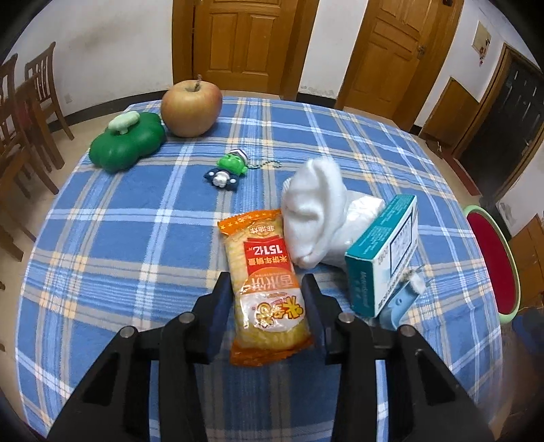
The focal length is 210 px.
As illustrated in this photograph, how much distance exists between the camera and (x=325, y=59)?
118.2 cm

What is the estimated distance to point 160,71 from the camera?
43.35 inches

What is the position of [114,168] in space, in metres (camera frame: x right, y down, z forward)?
(-0.155, -0.056, 0.161)

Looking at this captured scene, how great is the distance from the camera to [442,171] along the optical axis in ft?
4.809

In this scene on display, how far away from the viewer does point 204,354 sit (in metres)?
0.061

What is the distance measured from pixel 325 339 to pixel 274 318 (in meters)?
0.036

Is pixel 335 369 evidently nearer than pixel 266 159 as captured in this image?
Yes

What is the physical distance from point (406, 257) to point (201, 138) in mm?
231

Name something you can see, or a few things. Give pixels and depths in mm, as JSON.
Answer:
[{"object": "table", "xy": [119, 238], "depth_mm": 131}, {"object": "orange snack pack", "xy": [267, 286], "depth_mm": 107}, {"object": "white sock", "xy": [316, 221], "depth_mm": 106}, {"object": "teal box", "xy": [384, 255], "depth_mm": 104}]

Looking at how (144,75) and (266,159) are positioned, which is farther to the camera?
(144,75)

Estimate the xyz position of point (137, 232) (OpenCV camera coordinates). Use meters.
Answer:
(-0.101, 0.006, 0.137)

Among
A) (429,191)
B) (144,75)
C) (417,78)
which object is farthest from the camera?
(417,78)

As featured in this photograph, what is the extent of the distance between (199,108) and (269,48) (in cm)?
169.2

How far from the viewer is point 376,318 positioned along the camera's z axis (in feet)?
0.407

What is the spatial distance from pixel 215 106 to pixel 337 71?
1.650 m

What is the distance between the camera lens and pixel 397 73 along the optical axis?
137.7 centimetres

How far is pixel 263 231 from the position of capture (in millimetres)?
130

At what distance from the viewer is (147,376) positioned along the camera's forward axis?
5.4cm
